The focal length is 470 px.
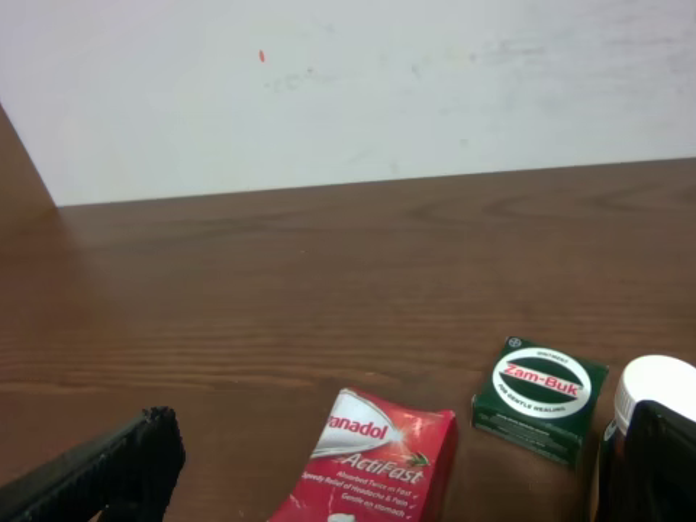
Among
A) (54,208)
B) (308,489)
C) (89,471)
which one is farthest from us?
(54,208)

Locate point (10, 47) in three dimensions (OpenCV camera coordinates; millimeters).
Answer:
(-418, -267, 623)

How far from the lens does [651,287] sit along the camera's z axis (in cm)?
35.6

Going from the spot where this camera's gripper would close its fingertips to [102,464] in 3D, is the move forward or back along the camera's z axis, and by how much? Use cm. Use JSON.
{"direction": "back", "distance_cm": 2.0}

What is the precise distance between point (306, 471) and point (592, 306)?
0.820 ft

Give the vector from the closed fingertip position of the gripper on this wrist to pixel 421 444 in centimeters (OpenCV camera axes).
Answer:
(3.0, 6.0, 14.2)

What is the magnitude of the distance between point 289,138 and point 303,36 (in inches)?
4.91

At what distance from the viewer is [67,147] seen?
68.6 cm

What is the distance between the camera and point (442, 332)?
0.354 meters

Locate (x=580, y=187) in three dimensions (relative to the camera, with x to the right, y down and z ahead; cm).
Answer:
(26.9, -8.5, 52.1)

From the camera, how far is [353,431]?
0.821ft

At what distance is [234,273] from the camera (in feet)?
1.584

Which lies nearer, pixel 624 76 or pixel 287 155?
pixel 624 76

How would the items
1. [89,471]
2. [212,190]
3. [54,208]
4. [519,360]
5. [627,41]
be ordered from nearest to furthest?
[89,471] < [519,360] < [627,41] < [212,190] < [54,208]

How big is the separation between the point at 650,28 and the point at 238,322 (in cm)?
52.3

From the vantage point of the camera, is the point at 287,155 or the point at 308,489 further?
the point at 287,155

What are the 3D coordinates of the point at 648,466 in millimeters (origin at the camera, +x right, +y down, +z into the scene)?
(56, 38, 82)

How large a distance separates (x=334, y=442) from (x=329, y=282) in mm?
210

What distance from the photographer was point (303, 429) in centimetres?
30.1

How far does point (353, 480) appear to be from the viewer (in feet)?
0.739

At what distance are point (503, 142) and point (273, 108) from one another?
0.960 feet

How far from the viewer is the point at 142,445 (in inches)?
3.39

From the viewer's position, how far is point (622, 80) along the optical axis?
1.674 feet

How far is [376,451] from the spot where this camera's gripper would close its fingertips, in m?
0.155

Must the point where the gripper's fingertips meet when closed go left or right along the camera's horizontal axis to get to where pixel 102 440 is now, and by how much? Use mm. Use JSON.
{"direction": "left", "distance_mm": 47}

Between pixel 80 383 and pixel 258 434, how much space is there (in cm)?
16.4

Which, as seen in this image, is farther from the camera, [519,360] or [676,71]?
[676,71]
